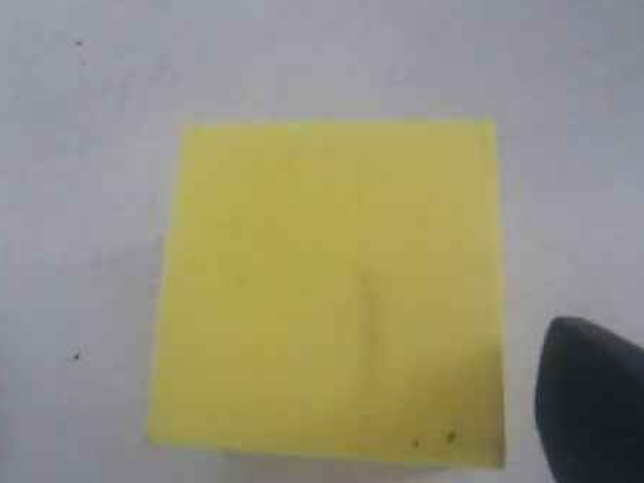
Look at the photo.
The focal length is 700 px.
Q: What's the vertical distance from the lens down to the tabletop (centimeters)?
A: It's 18.3cm up.
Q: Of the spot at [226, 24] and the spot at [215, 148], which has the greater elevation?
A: It's the spot at [215, 148].
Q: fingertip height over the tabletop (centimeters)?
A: I'd estimate 6.1cm.
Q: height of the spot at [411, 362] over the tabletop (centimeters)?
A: It's 6.5cm up.
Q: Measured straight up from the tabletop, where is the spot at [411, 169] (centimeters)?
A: It's 6.5cm up.
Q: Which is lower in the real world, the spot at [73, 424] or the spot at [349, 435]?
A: It's the spot at [73, 424].
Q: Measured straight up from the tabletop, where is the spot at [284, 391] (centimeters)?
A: Its height is 6.4cm.
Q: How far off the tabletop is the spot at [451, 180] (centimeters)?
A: It's 6.5cm up.
